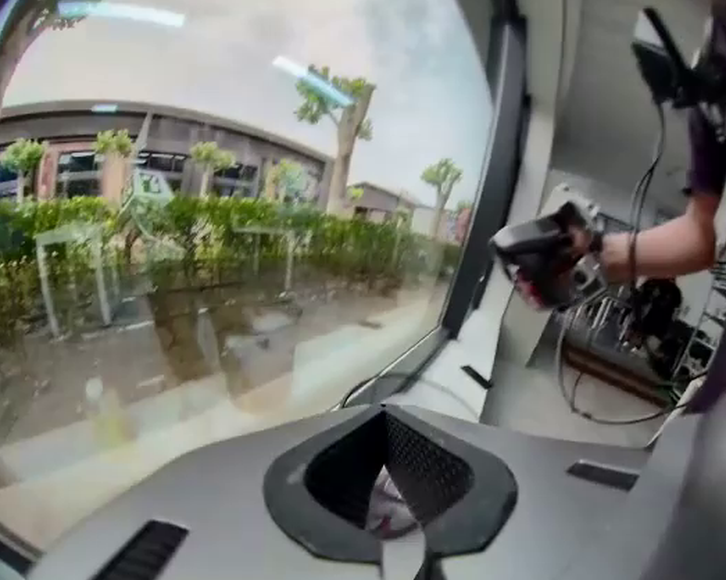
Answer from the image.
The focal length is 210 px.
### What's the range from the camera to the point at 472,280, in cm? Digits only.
94.6

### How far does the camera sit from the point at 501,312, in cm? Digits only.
155.8

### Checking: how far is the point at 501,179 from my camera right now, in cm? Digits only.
78.4

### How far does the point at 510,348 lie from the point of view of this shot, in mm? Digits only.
1586

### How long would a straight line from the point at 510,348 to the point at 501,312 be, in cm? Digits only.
36.9

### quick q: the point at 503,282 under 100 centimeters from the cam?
No.

